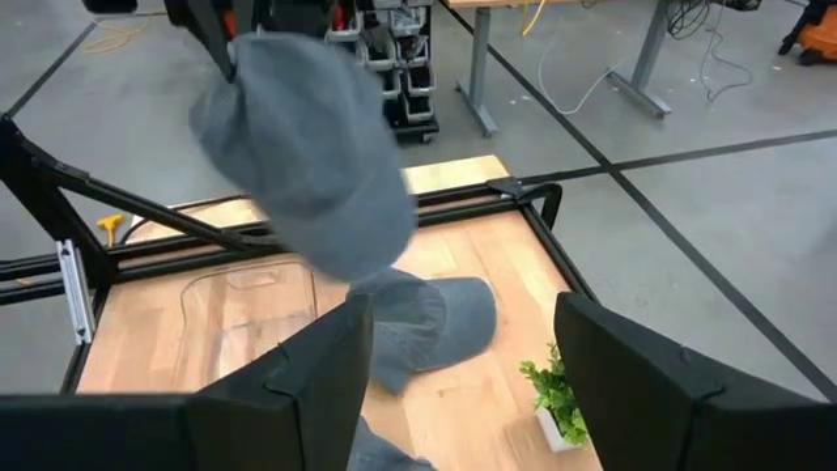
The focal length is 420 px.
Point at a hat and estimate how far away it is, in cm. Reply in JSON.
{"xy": [292, 131], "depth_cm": 32.3}
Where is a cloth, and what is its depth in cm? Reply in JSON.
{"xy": [382, 450], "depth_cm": 46.9}
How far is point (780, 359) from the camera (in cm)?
153.9
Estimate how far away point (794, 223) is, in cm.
207.6
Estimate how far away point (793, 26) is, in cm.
397.5
